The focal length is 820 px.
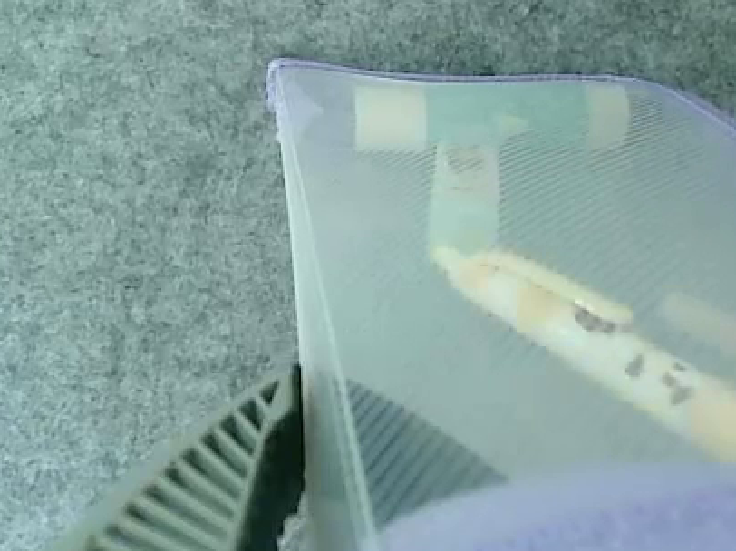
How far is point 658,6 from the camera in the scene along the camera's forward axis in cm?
26.5

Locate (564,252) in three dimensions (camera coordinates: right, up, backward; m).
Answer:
(0.052, 0.006, -0.216)

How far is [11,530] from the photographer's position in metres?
0.270

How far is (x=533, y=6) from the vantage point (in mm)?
263

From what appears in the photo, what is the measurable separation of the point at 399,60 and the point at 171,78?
0.073m

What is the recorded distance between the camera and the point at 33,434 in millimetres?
268

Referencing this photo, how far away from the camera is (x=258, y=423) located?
0.122 metres

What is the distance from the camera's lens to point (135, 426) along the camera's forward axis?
269 mm

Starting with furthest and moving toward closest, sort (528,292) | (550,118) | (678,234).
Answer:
1. (550,118)
2. (678,234)
3. (528,292)

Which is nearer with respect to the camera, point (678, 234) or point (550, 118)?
point (678, 234)

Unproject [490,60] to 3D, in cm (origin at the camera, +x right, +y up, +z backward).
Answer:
(4.0, 7.0, -26.4)

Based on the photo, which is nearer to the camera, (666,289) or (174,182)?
(666,289)

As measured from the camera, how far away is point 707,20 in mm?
266

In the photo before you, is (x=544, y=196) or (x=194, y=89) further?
(x=194, y=89)

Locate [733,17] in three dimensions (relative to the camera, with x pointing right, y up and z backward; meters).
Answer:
(0.119, 0.084, -0.267)

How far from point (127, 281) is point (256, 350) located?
47 millimetres

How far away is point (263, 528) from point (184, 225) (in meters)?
0.173

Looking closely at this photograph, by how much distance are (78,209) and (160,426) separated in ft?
0.246

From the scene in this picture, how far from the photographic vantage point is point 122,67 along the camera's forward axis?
259 mm

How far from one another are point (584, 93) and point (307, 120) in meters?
0.089

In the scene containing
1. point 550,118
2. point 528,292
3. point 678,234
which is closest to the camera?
point 528,292

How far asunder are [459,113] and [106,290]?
12.6 centimetres

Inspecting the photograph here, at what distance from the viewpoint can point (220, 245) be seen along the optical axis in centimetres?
26.5
